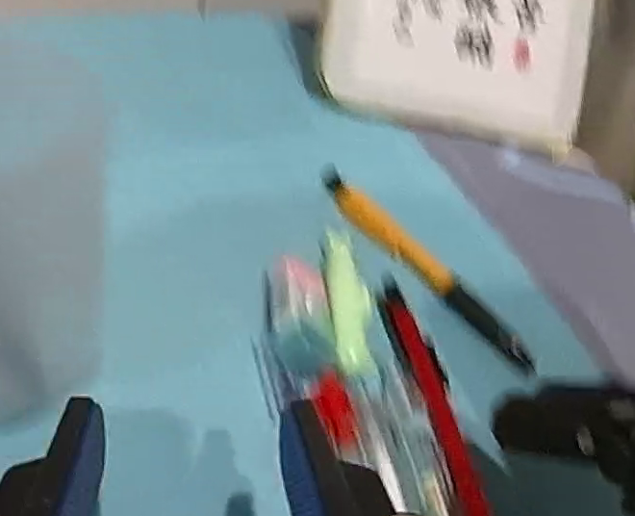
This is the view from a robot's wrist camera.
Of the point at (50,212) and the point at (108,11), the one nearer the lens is the point at (50,212).
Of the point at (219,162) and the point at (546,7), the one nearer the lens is the point at (219,162).
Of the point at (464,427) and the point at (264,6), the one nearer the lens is the point at (464,427).
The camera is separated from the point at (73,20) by 367 mm.
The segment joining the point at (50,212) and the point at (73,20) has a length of 313 mm.
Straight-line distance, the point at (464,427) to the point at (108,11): 561 mm.
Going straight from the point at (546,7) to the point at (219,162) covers 251 mm.
